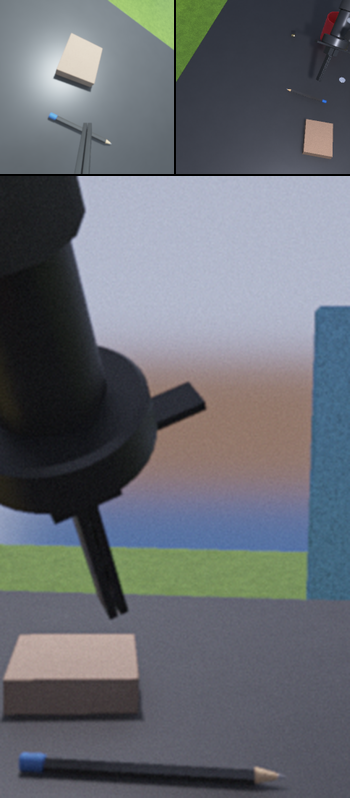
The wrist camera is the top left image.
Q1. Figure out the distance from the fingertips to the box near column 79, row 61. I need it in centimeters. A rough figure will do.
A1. My estimate: 16 cm.

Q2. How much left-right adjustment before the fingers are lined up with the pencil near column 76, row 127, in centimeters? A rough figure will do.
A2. It's 3 cm left.

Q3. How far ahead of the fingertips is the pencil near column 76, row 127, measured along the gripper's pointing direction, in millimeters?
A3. 70 mm forward.

